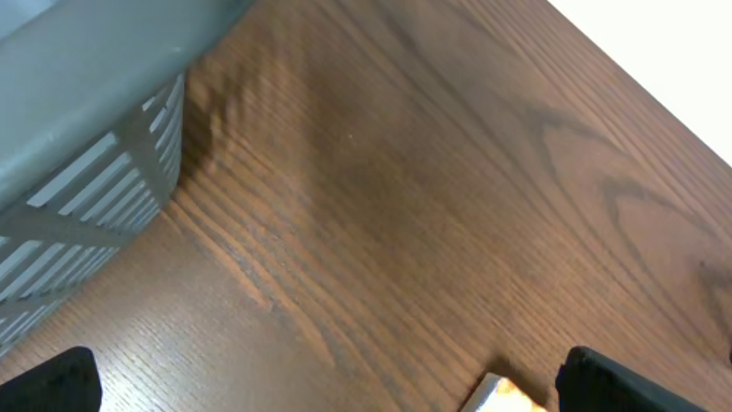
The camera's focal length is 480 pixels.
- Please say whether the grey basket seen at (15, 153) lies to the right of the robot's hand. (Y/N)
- N.
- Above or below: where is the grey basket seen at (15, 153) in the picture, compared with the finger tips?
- Above.
